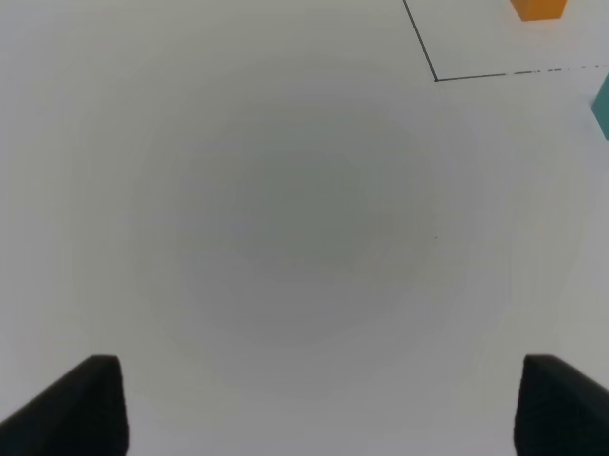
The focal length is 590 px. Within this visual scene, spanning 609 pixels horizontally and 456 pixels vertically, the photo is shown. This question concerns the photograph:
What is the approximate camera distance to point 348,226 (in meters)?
0.435

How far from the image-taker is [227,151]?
47.9cm

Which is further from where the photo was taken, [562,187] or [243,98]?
[243,98]

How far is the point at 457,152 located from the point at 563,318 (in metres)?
0.158

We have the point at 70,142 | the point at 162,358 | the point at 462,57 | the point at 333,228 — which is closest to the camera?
the point at 162,358

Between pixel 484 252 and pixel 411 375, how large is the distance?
0.112 meters

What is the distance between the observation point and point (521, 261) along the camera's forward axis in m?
0.418

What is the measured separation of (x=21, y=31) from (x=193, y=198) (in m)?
0.271

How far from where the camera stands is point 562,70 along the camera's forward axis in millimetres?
549

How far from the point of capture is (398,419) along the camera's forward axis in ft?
1.142

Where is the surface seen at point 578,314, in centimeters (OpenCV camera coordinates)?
(17.9, 5.7, 39.3)

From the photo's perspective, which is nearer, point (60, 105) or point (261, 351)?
point (261, 351)

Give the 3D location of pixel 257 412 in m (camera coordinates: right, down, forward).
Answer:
(-0.027, 0.107, 0.349)

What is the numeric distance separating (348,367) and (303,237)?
0.103 metres

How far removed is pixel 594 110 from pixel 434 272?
23.5 centimetres

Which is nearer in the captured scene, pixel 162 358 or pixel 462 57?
pixel 162 358

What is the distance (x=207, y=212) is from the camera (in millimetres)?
440

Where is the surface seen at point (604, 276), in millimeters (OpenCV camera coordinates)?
(206, 34, 412)

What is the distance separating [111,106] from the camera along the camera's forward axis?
50.8 centimetres

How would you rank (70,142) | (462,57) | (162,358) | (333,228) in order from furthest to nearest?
(462,57)
(70,142)
(333,228)
(162,358)

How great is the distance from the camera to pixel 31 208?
1.442 ft

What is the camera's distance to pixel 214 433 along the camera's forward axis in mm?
341

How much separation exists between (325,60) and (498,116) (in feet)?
0.534
